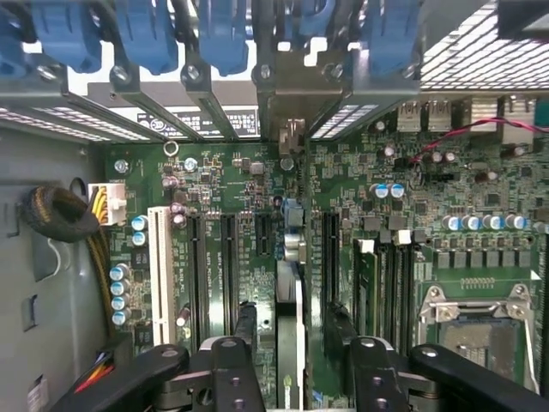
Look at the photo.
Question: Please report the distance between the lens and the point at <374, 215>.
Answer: 0.209 m

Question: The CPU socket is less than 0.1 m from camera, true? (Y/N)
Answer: N

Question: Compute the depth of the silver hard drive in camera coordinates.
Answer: not visible

